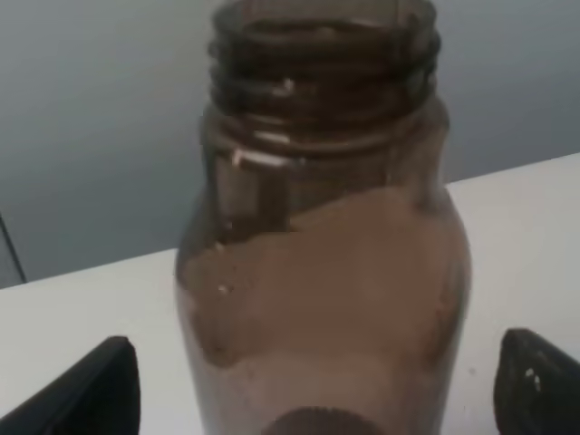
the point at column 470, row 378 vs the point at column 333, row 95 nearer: the point at column 470, row 378
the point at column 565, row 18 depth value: 21 inches
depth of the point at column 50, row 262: 20 inches
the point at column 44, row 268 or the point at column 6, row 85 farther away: the point at column 44, row 268
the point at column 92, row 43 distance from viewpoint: 17 inches
